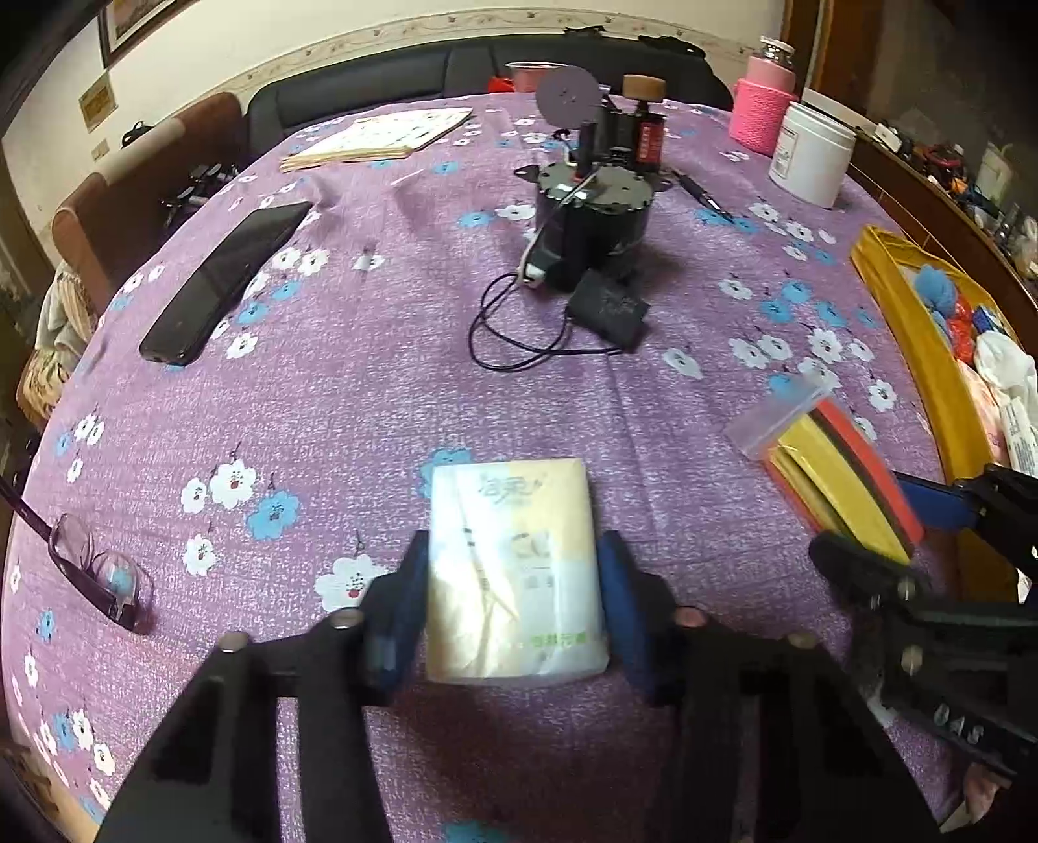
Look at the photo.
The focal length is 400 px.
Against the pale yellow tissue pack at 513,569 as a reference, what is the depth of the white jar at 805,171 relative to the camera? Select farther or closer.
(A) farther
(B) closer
(A)
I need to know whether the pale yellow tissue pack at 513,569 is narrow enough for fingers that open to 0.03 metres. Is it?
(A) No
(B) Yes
(A)
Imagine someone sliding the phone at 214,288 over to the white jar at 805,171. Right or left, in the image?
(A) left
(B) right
(B)
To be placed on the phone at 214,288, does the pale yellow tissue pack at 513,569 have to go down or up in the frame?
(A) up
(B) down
(A)
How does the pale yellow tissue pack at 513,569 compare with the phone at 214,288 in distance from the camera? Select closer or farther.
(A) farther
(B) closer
(B)
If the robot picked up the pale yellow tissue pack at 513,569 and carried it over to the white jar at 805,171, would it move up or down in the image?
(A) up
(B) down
(A)
